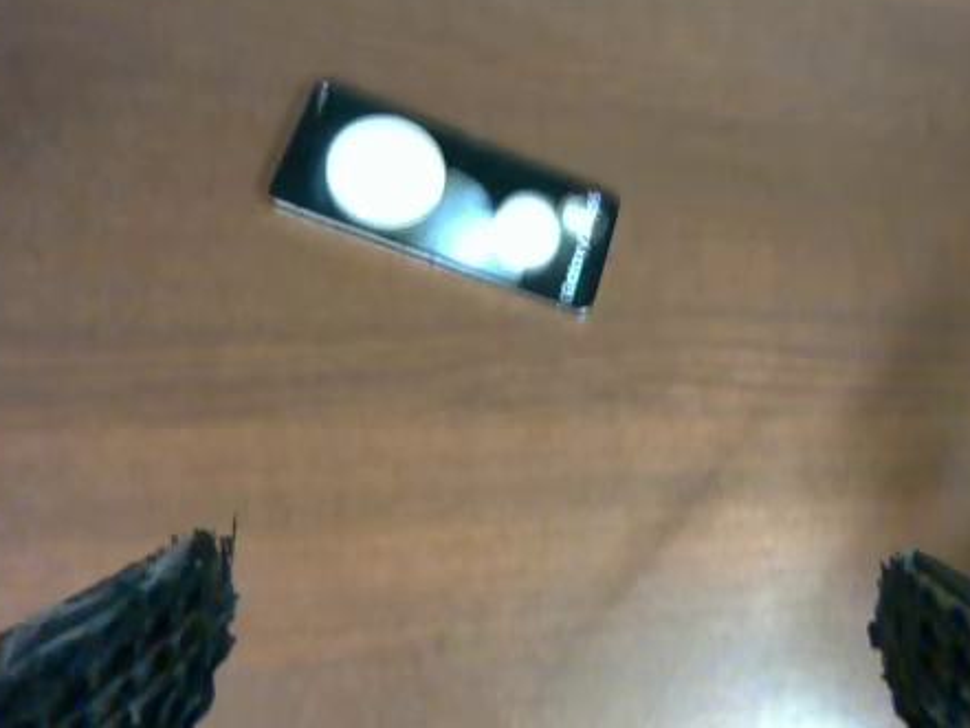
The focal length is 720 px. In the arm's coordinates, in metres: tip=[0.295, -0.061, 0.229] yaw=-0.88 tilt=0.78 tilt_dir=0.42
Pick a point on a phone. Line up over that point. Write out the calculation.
Phone: at (388, 177)
Going straight down, the gripper lands at: (424, 557)
Offset right in the image ≈ -0.030 m
Offset up in the image ≈ 0.177 m
Image right, in the arm's axes = (cos(yaw), sin(yaw)) = (cos(-0.88), sin(-0.88)) = (0.637, -0.771)
Image up, in the arm's axes = (-sin(yaw), cos(yaw)) = (0.771, 0.637)
Move = offset right · image right + offset up · image up = -0.030 · (0.637, -0.771) + 0.177 · (0.771, 0.637) = (0.117, 0.136) m
New position = tip + move = (0.295, -0.061) + (0.117, 0.136) = (0.412, 0.075) m
Length of the move = √(0.117² + 0.136²) = 0.179 m
Lined up already (within 0.02 m)? 0.179 ≥ 0.02, so no
